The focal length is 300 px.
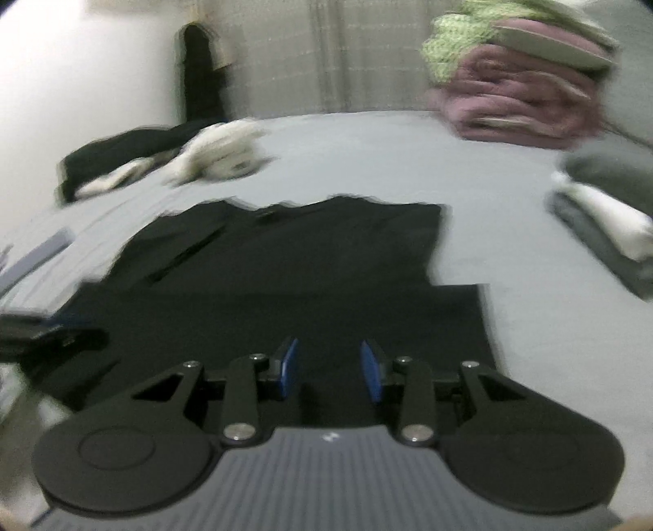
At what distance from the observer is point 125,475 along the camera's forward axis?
0.118ft

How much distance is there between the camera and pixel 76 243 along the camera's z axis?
0.425m

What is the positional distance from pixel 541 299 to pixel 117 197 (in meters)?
0.869

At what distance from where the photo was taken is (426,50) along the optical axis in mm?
940

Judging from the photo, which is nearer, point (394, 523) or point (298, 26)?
point (394, 523)

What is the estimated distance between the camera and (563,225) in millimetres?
311

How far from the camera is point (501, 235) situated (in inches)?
12.00

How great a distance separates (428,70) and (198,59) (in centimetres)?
184.9

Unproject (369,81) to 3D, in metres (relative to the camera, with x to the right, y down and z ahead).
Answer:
(0.306, -1.454, 1.997)

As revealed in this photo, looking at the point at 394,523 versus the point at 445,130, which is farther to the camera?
the point at 445,130

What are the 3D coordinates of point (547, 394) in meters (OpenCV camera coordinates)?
(0.139, 0.079, 0.145)

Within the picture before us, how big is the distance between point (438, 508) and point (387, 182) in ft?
1.537

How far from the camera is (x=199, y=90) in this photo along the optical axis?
2.069m

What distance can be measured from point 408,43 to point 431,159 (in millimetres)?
1928

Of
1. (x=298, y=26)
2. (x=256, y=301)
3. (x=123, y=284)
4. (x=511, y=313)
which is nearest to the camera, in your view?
(x=511, y=313)

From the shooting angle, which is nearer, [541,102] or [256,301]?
[256,301]

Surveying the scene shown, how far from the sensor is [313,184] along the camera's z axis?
0.488 m

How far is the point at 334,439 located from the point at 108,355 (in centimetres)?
24.3

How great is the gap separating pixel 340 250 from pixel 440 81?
83.3cm

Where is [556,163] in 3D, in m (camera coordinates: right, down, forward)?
(0.530, -0.249, 0.531)

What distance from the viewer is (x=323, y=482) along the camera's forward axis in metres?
0.043

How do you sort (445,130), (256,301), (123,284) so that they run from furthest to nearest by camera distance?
(445,130)
(123,284)
(256,301)

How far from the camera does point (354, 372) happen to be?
0.165 meters
